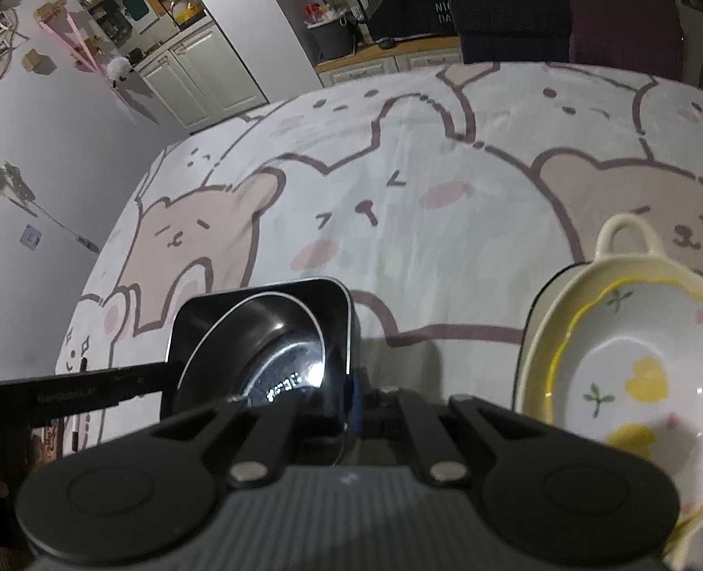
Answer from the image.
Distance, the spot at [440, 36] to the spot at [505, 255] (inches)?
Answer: 77.8 in
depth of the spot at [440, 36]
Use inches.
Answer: 60.6 in
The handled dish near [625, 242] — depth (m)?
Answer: 0.216 m
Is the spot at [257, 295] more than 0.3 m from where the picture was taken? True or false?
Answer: false
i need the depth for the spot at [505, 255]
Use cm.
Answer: 25.5 cm
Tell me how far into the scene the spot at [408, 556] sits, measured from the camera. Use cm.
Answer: 3.5 cm
